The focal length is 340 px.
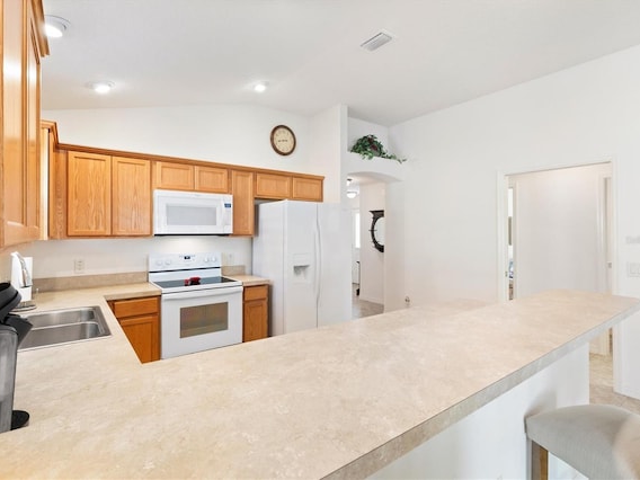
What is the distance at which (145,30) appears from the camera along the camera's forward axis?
2.08 meters

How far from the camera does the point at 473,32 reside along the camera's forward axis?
2613 mm

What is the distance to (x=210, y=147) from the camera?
12.3 feet

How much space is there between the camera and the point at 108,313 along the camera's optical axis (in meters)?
2.13

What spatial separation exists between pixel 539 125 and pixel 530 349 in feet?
10.9

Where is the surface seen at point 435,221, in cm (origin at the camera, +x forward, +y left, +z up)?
(439, -148, 24)

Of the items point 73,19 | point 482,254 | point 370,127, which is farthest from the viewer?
point 370,127

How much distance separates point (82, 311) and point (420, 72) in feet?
11.5

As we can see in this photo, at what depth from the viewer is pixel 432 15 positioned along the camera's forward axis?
7.80 feet

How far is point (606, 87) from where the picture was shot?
306cm

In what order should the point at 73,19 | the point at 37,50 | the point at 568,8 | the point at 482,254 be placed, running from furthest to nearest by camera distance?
1. the point at 482,254
2. the point at 568,8
3. the point at 73,19
4. the point at 37,50

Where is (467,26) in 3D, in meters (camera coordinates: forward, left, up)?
(2.53, -1.08, 1.58)

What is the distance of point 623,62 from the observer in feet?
9.73

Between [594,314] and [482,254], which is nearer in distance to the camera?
[594,314]

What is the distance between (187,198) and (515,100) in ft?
11.6

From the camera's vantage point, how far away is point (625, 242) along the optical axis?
294 cm

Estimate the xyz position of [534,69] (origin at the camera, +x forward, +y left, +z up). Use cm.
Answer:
(326, -202, 161)

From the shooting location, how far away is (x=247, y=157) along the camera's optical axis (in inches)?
157

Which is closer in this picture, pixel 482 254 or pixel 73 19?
pixel 73 19

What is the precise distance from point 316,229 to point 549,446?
2.68 m

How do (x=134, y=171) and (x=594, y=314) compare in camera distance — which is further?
(x=134, y=171)

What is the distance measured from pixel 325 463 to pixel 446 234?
161 inches

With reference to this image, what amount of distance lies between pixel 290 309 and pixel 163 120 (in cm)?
240
